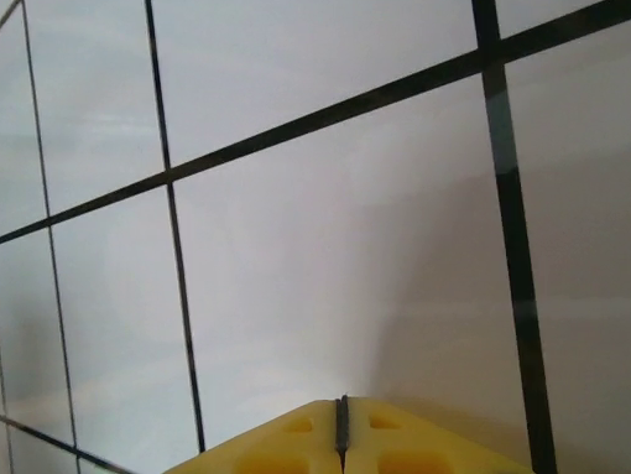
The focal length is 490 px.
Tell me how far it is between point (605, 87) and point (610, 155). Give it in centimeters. ~1.0 cm
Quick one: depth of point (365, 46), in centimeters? ~9.5 cm
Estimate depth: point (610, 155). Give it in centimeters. ~6.8 cm
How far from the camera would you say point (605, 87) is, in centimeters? ~6.8 cm
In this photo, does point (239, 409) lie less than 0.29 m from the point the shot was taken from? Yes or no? yes
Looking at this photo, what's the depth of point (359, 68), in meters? ~0.097 m
